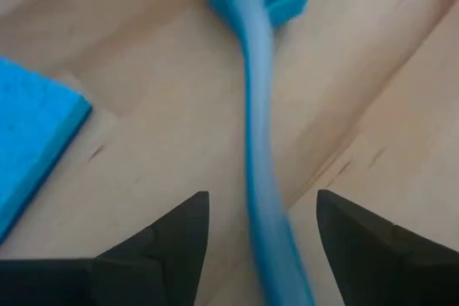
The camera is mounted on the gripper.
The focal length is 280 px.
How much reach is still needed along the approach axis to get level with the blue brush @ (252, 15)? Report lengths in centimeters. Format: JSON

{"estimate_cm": 7.3}

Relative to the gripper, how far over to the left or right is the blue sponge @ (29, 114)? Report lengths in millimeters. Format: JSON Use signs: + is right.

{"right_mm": -105}

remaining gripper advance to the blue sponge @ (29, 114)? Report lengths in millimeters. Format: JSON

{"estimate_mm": 25}

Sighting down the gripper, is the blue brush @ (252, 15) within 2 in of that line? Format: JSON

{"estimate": false}

